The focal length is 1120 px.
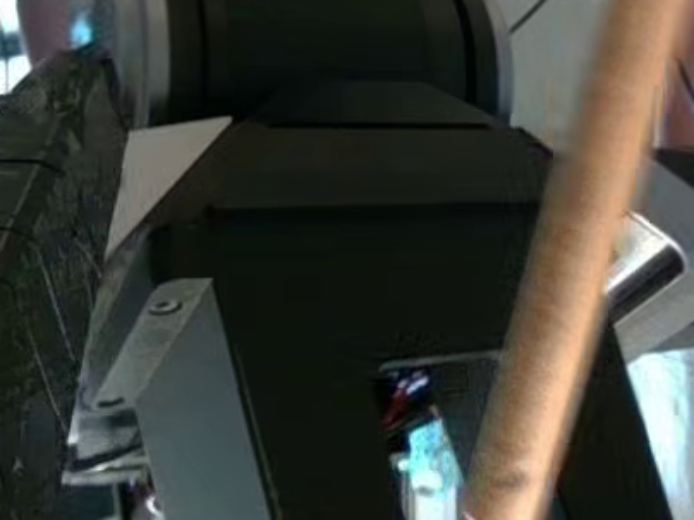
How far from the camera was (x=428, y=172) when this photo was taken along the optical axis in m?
0.42

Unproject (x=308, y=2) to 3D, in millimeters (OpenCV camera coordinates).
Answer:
(-18, -107, 454)

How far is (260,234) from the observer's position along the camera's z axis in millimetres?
386

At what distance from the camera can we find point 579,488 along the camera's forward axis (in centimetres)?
38.6

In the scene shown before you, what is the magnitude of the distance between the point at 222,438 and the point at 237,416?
0.02 metres

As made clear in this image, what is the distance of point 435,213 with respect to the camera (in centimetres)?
41.3

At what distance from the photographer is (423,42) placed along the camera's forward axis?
466 mm

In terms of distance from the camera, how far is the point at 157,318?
15.40 inches

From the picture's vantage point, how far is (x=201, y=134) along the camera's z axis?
39.3cm

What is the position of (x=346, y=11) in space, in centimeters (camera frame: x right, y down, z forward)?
(-0.2, -10.4, 45.9)

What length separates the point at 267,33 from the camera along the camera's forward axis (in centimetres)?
44.0

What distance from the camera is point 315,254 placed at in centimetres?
38.9

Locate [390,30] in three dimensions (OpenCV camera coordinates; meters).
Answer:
(0.016, -0.097, 0.463)
